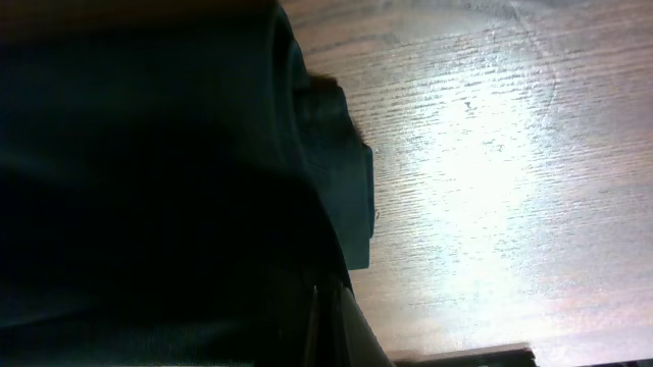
The distance from the camera to the cloth at <153, 194> comes out to 14.8 centimetres.
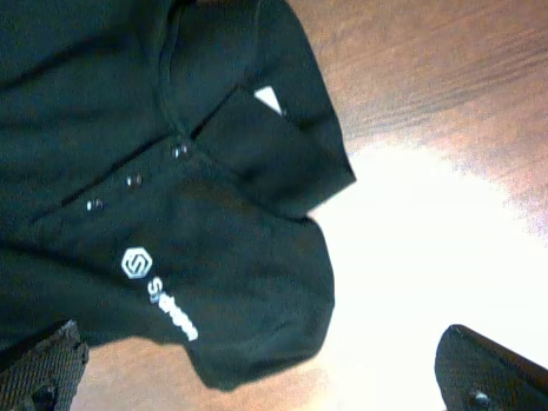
The distance from the camera to point <184, 305> comes out to 33.6 centimetres.
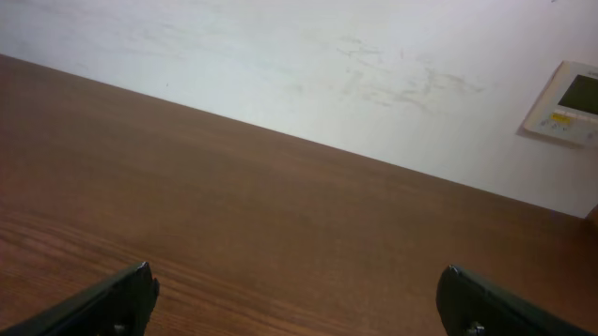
The distance from the camera to the wall panel at <567, 103> comes out to 52.5 centimetres.
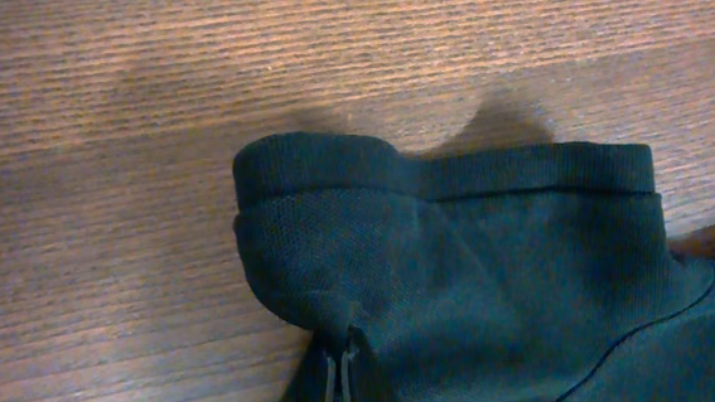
The distance from the camera to the ribbed collar at <444, 178> comes out to 14.1 centimetres.
